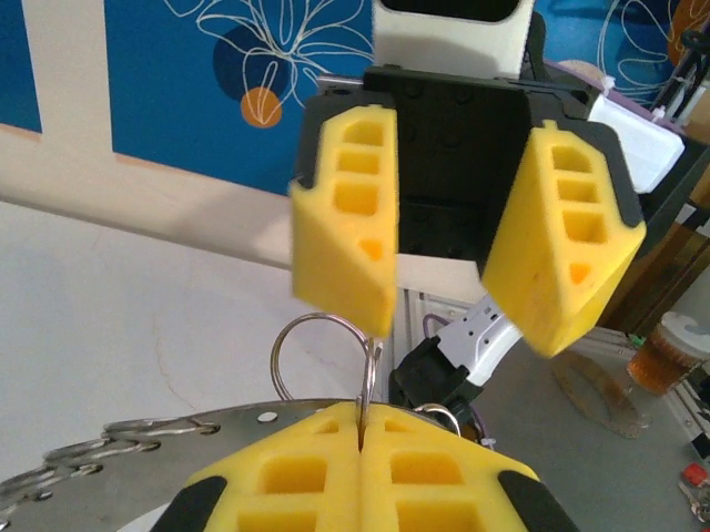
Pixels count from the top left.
[request] How much distance separates the camera from pixel (513,443)?
[reply] 59.3 cm
[request] What's the distance from my viewpoint to pixel (417,294)?
[reply] 81.5 cm
[request] Along the viewing direction, how far away is pixel (261,176)?
[reply] 71.5 cm
[request] In this image, is pixel (618,472) over 20 cm away from the camera?
[reply] yep
[request] Pixel (478,182) and pixel (281,195): which one is nearer to the camera?
[reply] pixel (478,182)
[request] Quick one: depth of pixel (254,369)?
[reply] 58.5 cm
[request] What's the length of the vector from pixel (417,294) to pixel (513,443)?
[reply] 30.9 cm
